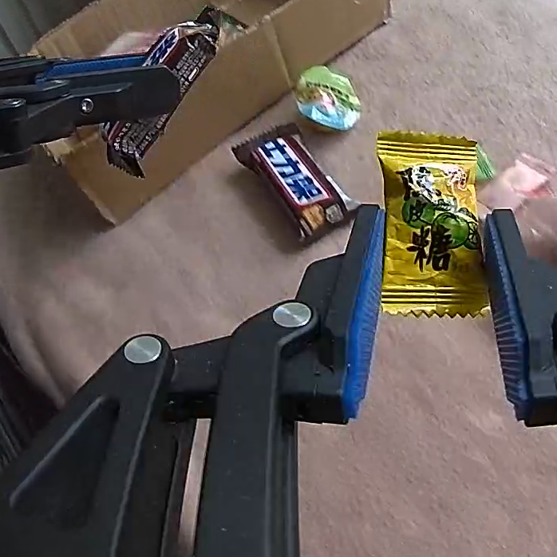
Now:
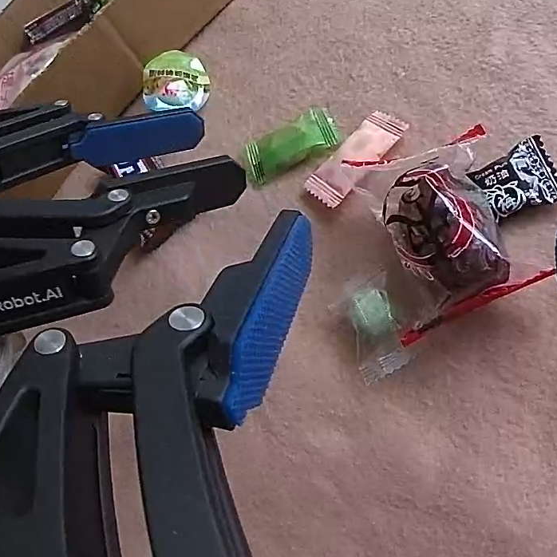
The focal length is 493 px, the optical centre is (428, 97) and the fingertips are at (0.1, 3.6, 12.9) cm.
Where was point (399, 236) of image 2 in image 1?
out of view
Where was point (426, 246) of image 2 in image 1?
out of view
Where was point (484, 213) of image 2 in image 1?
out of view
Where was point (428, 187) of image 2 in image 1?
out of view
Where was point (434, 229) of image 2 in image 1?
out of view
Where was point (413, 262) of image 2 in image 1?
out of view
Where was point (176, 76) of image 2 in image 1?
[330, 91]
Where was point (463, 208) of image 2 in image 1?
out of view
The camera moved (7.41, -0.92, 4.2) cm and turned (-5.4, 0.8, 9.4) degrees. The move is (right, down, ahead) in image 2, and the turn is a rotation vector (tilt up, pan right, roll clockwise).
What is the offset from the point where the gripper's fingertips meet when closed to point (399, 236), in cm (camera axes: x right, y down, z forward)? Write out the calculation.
Same point in image 1: out of view, so can't triangulate
Depth by eye ≈ 15.0 cm
Right of the camera ≈ -0.9 cm
Down from the camera ≈ 4.4 cm
From the fingertips = (right, down, depth) − fingertips = (-0.9, 4.4, 15.0) − (0.1, 3.6, 12.9) = (-1.0, 0.8, 2.1) cm
Between the fingers? no
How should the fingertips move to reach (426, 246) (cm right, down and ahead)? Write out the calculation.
Same point in image 1: out of view, so can't triangulate
Depth by eye ≈ 14.5 cm
Right of the camera ≈ -0.1 cm
Down from the camera ≈ 4.6 cm
From the fingertips = (right, down, depth) − fingertips = (-0.1, 4.6, 14.5) − (0.1, 3.6, 12.9) = (-0.2, 1.0, 1.6) cm
Between the fingers? maybe
